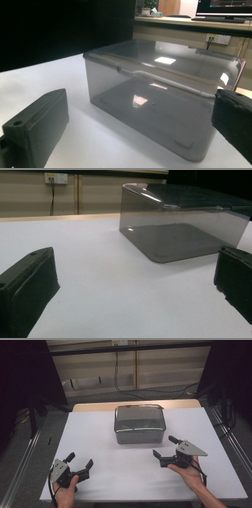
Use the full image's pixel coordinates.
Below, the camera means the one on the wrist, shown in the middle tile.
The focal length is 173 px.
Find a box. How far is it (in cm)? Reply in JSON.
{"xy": [183, 221], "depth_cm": 26.6}
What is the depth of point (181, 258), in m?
0.31
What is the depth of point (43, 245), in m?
0.31
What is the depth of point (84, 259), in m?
0.28
